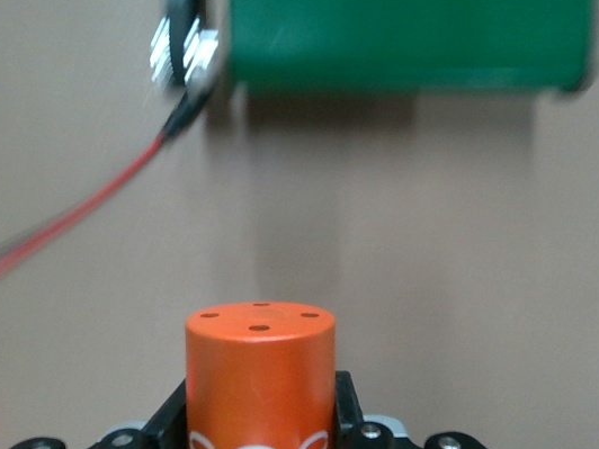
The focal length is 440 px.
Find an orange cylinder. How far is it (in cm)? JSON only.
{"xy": [261, 358], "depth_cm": 11.0}
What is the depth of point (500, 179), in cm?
25.3
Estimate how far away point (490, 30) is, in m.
0.177
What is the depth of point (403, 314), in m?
0.255
